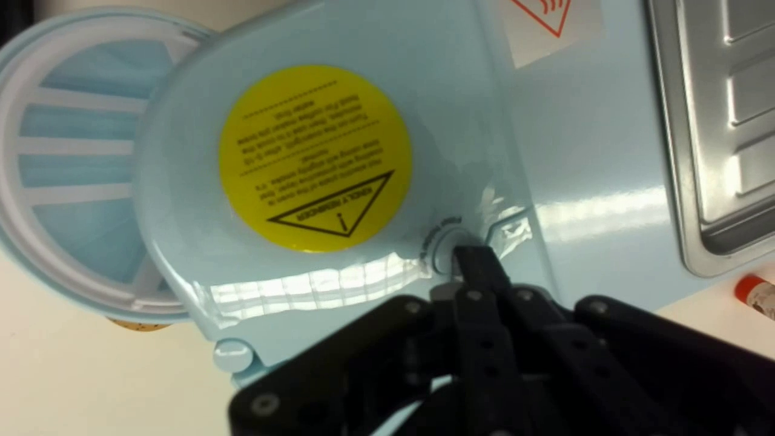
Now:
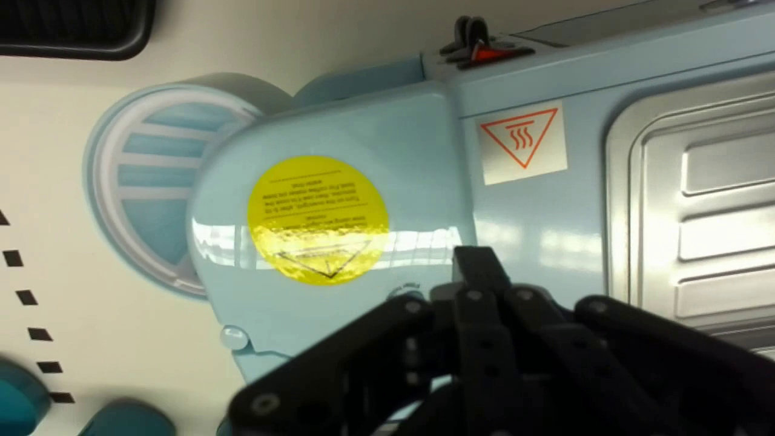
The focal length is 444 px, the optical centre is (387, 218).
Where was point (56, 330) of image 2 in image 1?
out of view
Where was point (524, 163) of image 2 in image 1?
[557, 31]
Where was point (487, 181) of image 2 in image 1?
[517, 64]
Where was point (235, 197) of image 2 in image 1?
[198, 151]
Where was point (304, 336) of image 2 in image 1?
[326, 328]
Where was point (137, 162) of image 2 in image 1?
[45, 150]
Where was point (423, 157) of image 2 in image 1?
[438, 42]
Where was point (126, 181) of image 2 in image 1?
[34, 180]
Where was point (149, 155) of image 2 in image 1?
[61, 138]
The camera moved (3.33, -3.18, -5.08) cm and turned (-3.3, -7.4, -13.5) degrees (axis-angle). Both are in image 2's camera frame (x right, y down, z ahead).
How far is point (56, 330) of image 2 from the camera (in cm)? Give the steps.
In image 1: out of view, so can't triangulate
Depth ≈ 51.8 cm
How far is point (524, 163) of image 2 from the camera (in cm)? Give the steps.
In image 1: (557, 31)
Lens distortion: small
Without the rotation = (557, 31) rotated by (3.3, 7.4, 13.5) degrees = (679, 43)
Parallax in x = 679 − 524 = 155 px
Pixels from centre = 679 − 387 = 292 px
Depth = (focal length × move right − pixels from centre × move ahead) ÷ parallax = (444 × 3.33 − 292 × (-5.08)) ÷ 155 = (1478.52 − (-1483.36)) ÷ 155 = 2961.88 ÷ 155 = 19.1 cm
